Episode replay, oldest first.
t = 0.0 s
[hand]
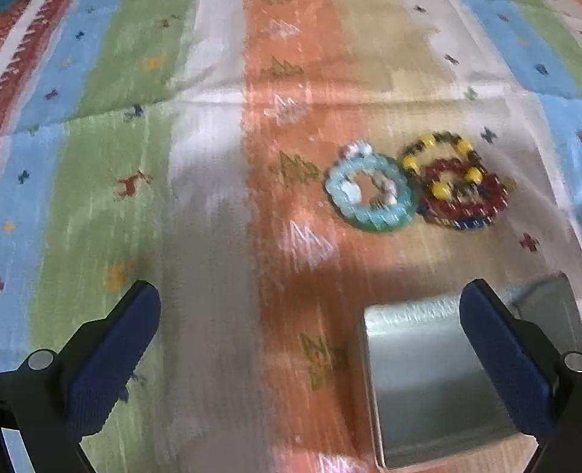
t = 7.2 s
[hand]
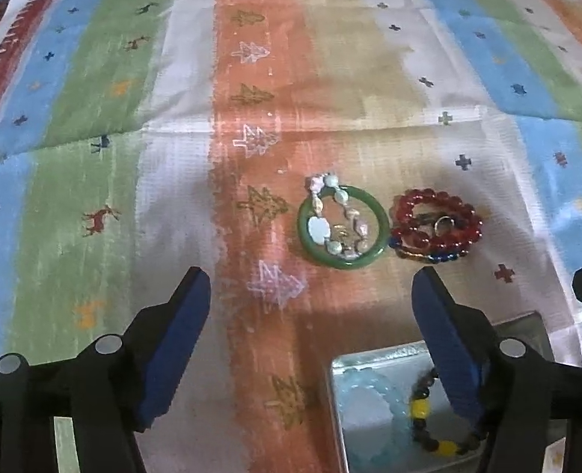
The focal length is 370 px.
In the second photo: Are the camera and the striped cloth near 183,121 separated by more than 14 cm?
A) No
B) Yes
B
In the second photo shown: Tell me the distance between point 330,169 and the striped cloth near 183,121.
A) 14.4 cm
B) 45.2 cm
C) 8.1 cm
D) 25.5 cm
A
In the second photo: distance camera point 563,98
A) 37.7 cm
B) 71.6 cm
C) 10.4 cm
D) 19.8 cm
A
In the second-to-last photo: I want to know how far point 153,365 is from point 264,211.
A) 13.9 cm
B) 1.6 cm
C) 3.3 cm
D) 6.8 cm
A
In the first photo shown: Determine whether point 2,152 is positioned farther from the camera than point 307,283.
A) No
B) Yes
B
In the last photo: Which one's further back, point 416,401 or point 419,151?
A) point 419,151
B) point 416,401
A
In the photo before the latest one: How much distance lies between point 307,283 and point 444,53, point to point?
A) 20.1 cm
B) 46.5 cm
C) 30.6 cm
C
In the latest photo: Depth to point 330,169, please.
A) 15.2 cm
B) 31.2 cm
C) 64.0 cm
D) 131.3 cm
B
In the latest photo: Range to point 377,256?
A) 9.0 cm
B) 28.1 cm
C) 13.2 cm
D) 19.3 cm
B
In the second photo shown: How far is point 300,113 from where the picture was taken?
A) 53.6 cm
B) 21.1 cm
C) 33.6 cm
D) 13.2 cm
C
